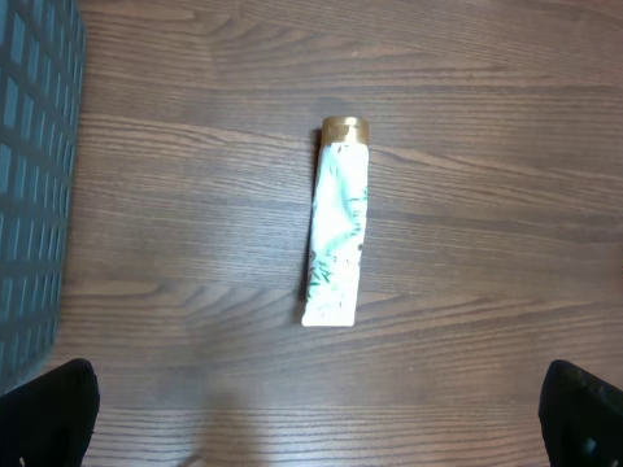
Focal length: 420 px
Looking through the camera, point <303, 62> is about 0.462 m away.
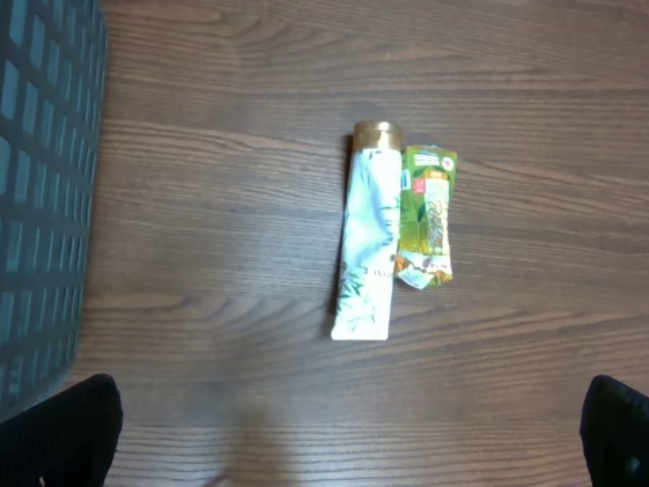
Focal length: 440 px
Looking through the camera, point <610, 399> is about 0.078 m away.
